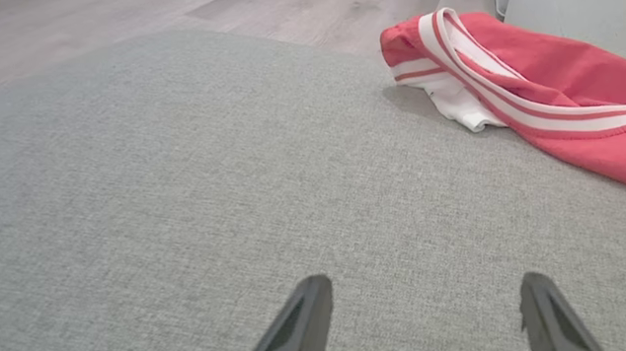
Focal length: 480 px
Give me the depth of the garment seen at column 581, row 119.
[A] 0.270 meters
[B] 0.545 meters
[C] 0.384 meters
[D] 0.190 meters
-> A
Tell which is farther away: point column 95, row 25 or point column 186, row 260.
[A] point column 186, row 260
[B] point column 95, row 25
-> B
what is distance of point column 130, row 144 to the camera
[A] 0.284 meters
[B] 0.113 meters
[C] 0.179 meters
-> A
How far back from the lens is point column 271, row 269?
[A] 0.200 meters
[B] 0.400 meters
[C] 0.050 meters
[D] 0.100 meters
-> A
